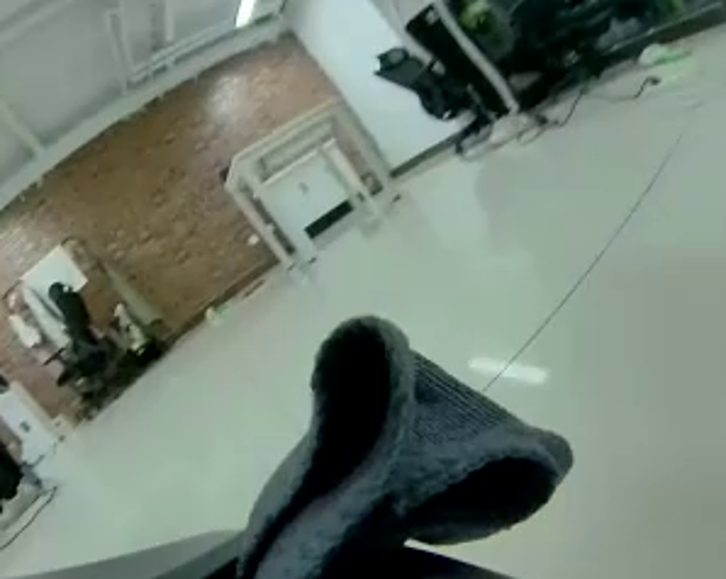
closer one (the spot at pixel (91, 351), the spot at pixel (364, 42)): The spot at pixel (91, 351)
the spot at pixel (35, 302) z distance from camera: 2.82 m
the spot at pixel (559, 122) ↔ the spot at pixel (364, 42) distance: 3.29 m
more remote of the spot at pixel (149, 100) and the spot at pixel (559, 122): The spot at pixel (149, 100)
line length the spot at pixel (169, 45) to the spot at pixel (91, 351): 3.38 m
